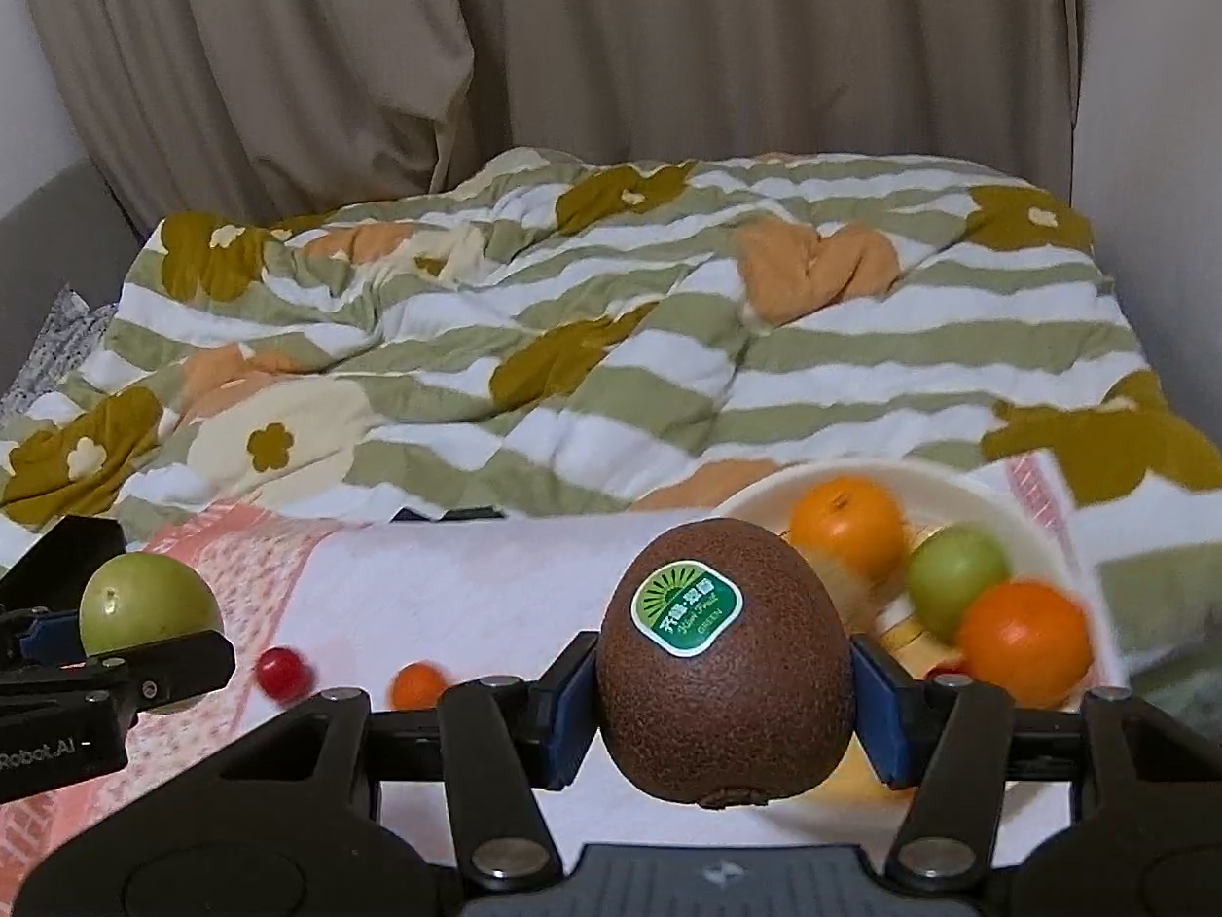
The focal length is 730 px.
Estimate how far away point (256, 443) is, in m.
0.771
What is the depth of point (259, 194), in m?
1.274
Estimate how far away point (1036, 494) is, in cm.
40.6
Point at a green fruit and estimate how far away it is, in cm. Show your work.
Position in the image: (955, 564)
Opposite edges: (916, 616), (987, 533)
Span in pixels = sqrt((987 - 916)^2 + (616 - 533)^2) = 109 px
Physical span ≈ 5.1 cm
Depth = focal length * physical span / span in pixels = 730 * 5.1 / 109 = 34.2 cm
